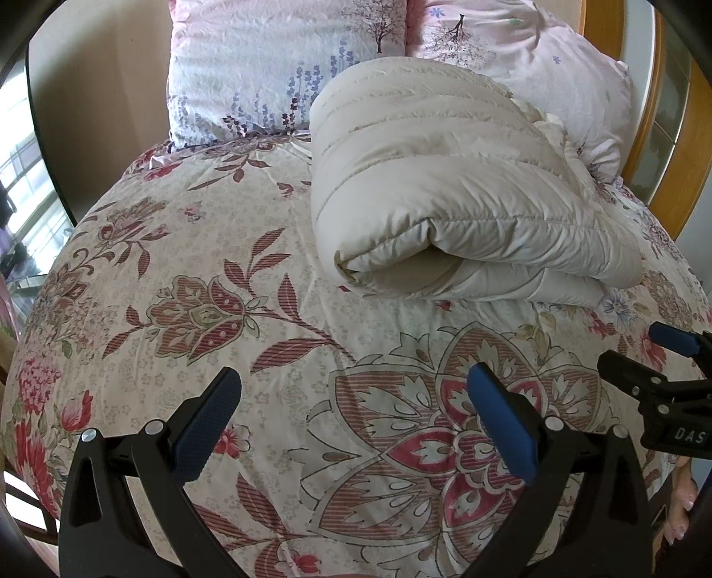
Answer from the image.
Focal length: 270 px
**which one closer to camera, pixel (x=302, y=491) or pixel (x=196, y=372)?**
Pixel (x=302, y=491).

**From this vantage point, how far off is pixel (x=325, y=349)? A rough figure will do. Write numbers in words.**
Six inches.

**What's the z-distance of pixel (x=393, y=450) from the camera? A rough figure will do. Write numbers in words.**
Five inches.

**Say the depth of pixel (x=249, y=246). A rough figure will do. Write numbers in words.**
Eight inches.

**Report the depth value at pixel (x=268, y=226). A rough figure will do. Write numbers in words.**
Nine inches.

**the camera and pixel (x=246, y=216) more than 22 inches apart? Yes or no?**
No.

